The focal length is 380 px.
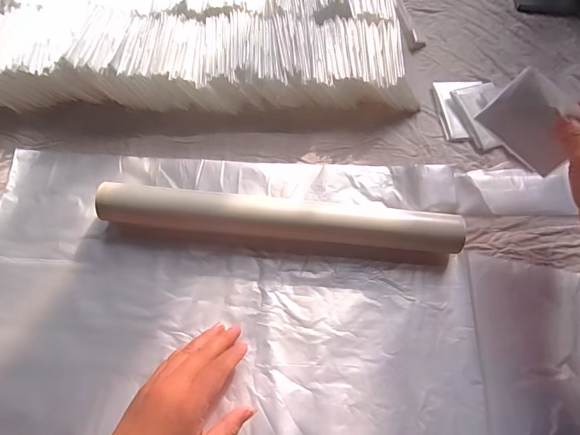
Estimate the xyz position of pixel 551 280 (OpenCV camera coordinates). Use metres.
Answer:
(0.267, 0.065, 0.392)

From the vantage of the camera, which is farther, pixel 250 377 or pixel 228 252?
pixel 228 252

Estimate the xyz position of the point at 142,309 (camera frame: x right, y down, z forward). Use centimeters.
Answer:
(-14.2, 8.9, 35.8)

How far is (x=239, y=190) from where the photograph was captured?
0.418 meters

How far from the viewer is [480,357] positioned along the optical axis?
14.08 inches

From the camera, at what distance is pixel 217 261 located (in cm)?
38.5

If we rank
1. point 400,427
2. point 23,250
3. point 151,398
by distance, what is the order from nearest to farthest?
1. point 151,398
2. point 400,427
3. point 23,250

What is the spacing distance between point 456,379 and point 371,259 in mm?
134

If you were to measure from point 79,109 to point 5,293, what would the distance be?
227mm

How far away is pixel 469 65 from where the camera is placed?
50.5cm

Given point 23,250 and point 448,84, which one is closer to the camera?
point 23,250

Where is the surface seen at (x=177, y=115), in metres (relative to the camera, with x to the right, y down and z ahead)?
(-0.136, -0.124, 0.453)

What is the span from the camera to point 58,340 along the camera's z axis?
13.55 inches

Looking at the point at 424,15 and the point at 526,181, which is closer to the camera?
the point at 526,181

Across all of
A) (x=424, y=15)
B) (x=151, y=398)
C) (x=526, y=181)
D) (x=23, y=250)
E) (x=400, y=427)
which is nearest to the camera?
(x=151, y=398)

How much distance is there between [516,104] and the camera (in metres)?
0.373

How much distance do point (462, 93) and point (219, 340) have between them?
404mm

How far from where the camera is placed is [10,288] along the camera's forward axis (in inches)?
14.04

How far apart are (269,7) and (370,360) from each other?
411 mm

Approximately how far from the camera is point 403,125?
0.462 m

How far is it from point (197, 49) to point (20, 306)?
32.2 cm

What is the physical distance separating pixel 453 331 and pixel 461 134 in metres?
0.232

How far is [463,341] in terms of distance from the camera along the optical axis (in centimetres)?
36.2
